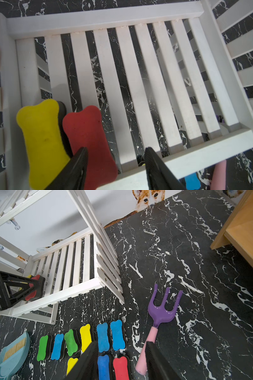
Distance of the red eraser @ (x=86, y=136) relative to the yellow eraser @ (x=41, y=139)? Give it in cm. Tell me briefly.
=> Around 4.0 centimetres.
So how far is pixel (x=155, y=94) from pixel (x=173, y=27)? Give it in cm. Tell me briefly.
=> My estimate is 10.6 centimetres.
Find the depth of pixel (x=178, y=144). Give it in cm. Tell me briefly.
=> Its depth is about 14.0 centimetres.
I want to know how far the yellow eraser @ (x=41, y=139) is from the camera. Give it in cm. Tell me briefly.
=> Close to 9.0 centimetres.
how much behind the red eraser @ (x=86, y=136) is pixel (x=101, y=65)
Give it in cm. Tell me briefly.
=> Pixel (x=101, y=65) sits 3.5 centimetres further back.
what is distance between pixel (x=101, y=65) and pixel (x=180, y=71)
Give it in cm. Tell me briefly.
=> ~11.8 centimetres
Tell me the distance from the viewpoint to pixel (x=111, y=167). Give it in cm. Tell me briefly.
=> 9.9 centimetres or so.
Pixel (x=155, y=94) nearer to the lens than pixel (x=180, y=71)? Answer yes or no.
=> yes
